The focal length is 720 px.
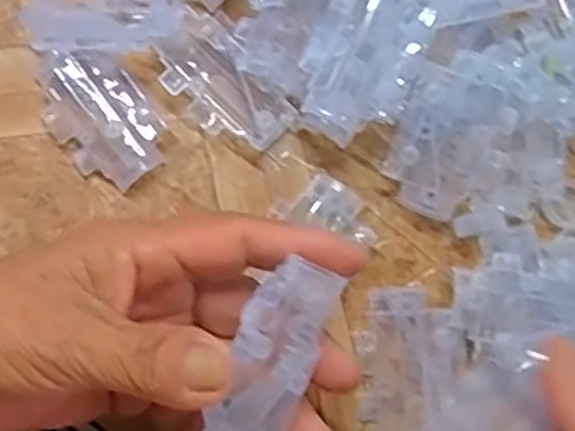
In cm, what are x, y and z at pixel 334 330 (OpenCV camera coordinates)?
(1.9, 4.8, 31.2)

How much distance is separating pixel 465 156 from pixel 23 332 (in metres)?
0.197

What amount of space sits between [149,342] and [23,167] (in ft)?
0.457

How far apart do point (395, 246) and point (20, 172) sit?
167 millimetres

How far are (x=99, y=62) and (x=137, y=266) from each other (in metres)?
0.116

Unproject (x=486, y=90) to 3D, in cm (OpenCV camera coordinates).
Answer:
(8.1, -5.2, 30.7)

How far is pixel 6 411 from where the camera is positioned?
0.753 feet

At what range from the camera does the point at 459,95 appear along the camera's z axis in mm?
305

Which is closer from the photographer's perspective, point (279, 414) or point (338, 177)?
point (279, 414)

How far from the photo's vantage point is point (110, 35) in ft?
0.996

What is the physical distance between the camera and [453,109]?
30.5 centimetres

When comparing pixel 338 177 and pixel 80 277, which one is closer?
pixel 80 277

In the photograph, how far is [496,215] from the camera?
12.32 inches

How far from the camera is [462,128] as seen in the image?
309 mm

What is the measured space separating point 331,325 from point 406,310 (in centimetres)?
3.2

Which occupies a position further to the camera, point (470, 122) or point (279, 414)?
point (470, 122)

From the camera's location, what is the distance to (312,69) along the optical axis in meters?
0.297

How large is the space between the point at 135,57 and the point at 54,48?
0.036m

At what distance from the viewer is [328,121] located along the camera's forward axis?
30.5cm

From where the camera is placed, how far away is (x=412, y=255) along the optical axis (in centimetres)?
32.0

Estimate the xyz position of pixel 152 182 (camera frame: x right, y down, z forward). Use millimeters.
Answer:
(-60, -15, 314)
